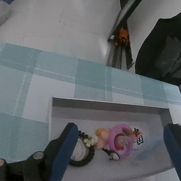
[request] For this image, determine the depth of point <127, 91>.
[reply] 0.283 m
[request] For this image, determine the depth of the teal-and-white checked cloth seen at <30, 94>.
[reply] 0.211 m
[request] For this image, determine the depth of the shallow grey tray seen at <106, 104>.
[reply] 0.182 m
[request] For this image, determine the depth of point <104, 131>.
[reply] 0.204 m
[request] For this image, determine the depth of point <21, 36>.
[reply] 0.782 m
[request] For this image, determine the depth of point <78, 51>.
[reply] 0.887 m
